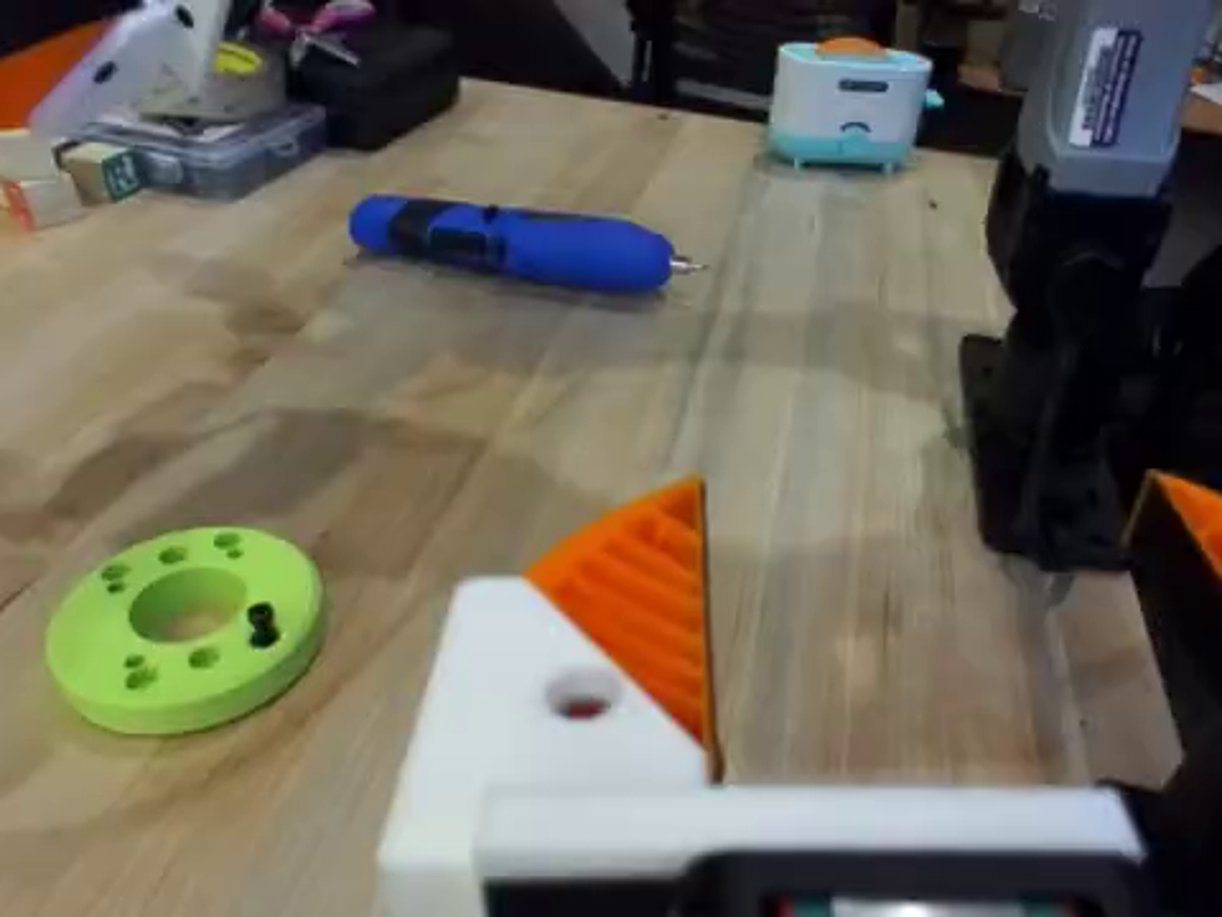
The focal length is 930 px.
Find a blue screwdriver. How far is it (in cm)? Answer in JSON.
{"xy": [591, 253], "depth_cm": 57.0}
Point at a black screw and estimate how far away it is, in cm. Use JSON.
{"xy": [263, 615], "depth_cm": 32.4}
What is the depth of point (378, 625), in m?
0.360
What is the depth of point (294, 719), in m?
0.323
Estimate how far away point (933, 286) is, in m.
0.658
